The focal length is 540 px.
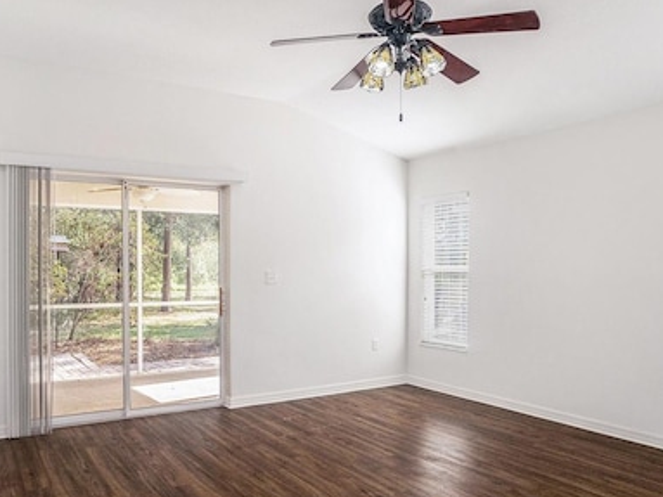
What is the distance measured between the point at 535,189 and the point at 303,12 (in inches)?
114

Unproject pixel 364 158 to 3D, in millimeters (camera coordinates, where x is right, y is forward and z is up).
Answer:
(349, 6307, 1015)

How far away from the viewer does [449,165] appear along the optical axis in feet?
20.4

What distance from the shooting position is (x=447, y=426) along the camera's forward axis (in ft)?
15.7

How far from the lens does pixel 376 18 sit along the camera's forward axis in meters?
3.07

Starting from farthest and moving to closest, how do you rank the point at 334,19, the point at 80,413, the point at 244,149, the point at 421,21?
the point at 244,149 → the point at 80,413 → the point at 334,19 → the point at 421,21

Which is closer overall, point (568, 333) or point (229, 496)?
point (229, 496)

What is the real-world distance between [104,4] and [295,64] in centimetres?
162

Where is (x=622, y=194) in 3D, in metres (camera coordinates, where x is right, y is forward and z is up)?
(2.36, 4.77, 0.42)

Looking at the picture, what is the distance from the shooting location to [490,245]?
5.76 meters

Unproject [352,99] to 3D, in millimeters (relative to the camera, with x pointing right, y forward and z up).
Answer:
(173, 5260, 1401)

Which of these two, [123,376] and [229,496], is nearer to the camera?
[229,496]

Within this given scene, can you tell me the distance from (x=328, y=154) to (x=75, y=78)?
2.65 m

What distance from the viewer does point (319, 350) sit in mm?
5824

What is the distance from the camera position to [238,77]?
15.9 ft

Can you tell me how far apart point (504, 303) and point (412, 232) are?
4.88ft

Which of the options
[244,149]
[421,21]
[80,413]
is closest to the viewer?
[421,21]

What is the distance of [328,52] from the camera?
430 cm

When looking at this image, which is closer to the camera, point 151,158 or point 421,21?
point 421,21

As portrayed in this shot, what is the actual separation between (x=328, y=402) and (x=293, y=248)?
65.0 inches

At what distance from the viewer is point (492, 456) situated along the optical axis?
407 cm

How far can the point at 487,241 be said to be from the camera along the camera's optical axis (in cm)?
580

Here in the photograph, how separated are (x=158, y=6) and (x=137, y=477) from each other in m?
3.10
